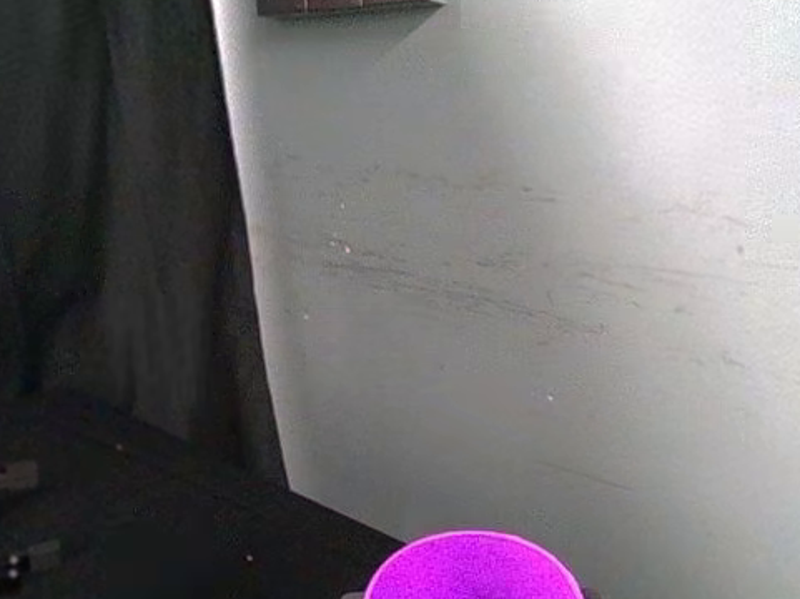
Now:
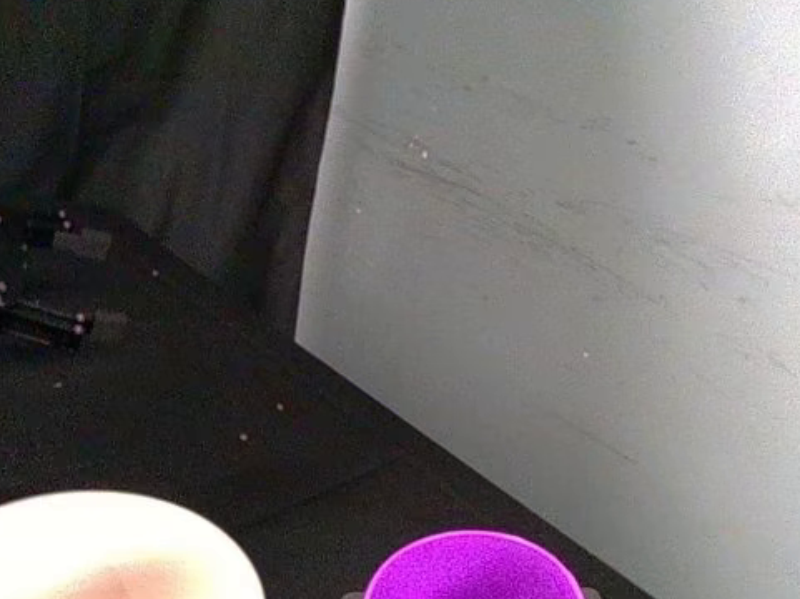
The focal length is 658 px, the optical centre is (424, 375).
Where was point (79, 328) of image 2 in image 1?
[13, 572]
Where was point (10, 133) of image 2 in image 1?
out of view
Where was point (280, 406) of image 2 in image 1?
[249, 557]
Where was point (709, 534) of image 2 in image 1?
[723, 542]
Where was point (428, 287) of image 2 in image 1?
[389, 370]
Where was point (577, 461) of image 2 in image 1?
[577, 501]
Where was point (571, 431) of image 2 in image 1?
[561, 474]
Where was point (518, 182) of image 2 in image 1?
[438, 253]
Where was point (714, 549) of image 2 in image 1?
[732, 556]
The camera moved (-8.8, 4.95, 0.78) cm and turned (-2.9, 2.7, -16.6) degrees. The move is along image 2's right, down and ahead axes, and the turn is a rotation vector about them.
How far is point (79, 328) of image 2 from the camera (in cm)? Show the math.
In image 1: (13, 572)
Lens distortion: small
With the camera's turn undone = (13, 572) rotated by (2.9, -2.7, 16.6) degrees = (-63, 410)
Parallax in x = -63 - 79 = -142 px
Pixels from centre = -63 - 424 = -487 px
Depth = (focal length * move right - pixels from centre * move ahead) / parallax = (658 * (-8.8) - (-487) * 0.78) / (-142) = (-5790.4 - (-379.86)) / (-142) = -5410.54 / (-142) = 38.1 cm
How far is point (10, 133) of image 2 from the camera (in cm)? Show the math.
In image 1: out of view, so can't triangulate
Depth by eye ~ 76.5 cm
